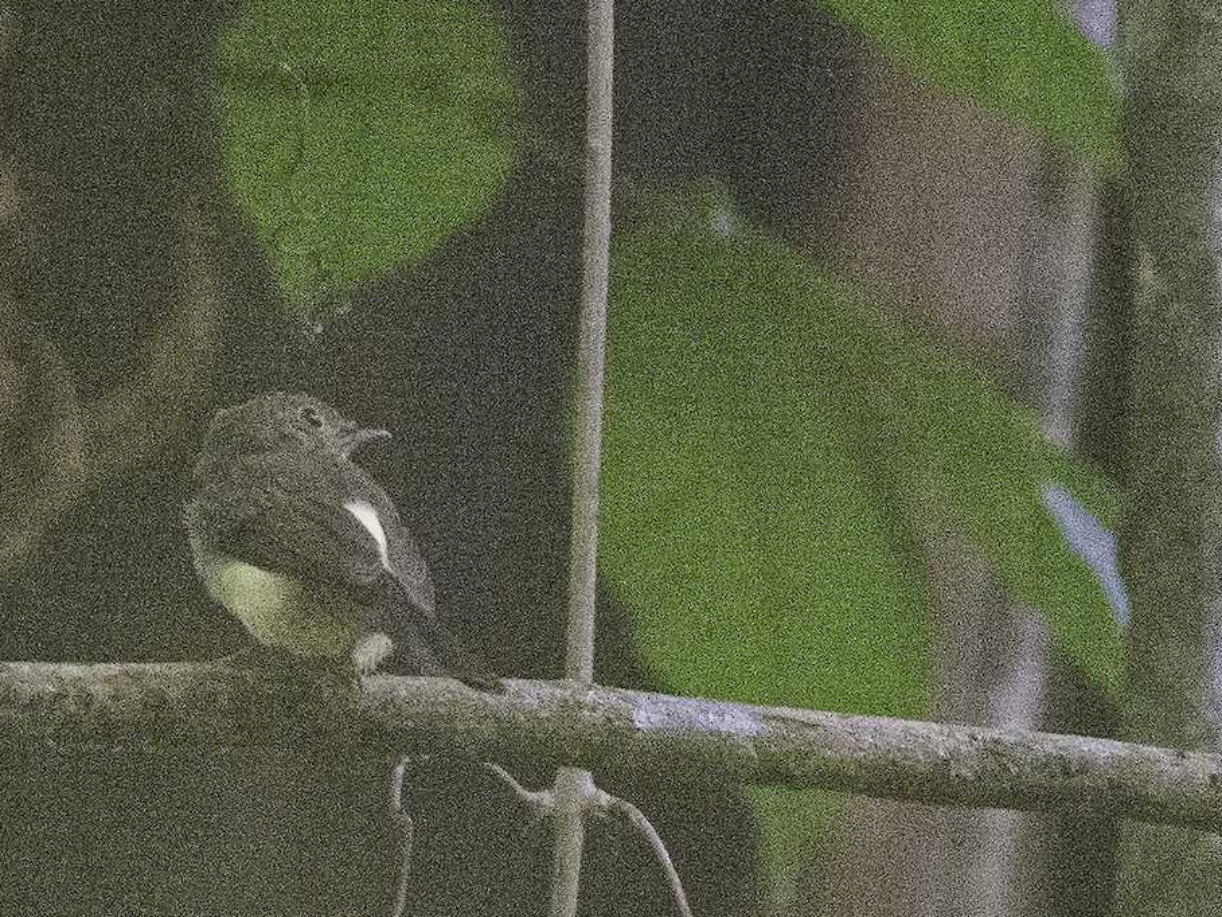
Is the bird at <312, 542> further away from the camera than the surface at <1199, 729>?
no

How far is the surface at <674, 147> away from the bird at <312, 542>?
Straight line: 16.2 cm.

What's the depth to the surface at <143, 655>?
58.6 cm.

